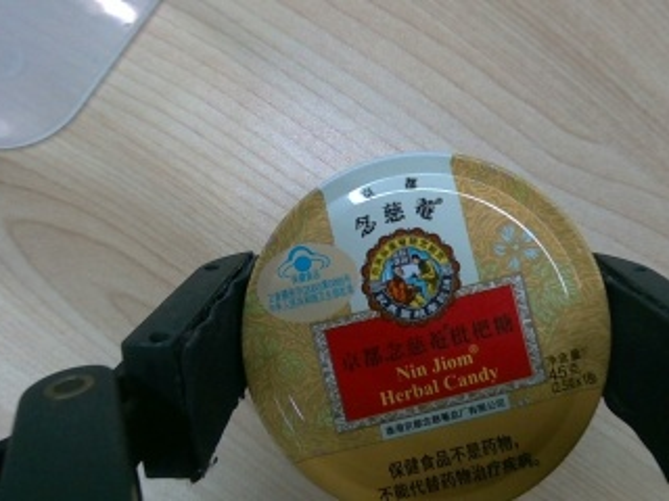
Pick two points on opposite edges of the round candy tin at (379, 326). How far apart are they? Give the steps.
Actual size: about 6.6 cm
Endpoints: (243, 326), (607, 326)
Size in pixels = 607 - 243 = 364 px
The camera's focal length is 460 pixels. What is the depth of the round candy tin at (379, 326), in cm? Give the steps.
Depth = focal length * actual size / size in pixels = 460 * 6.6 / 364 = 8.3 cm
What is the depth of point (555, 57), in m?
0.15
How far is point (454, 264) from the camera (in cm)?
8.0
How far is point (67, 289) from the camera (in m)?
0.14
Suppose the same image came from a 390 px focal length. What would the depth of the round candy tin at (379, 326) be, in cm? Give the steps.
Depth = focal length * actual size / size in pixels = 390 * 6.6 / 364 = 7.1 cm
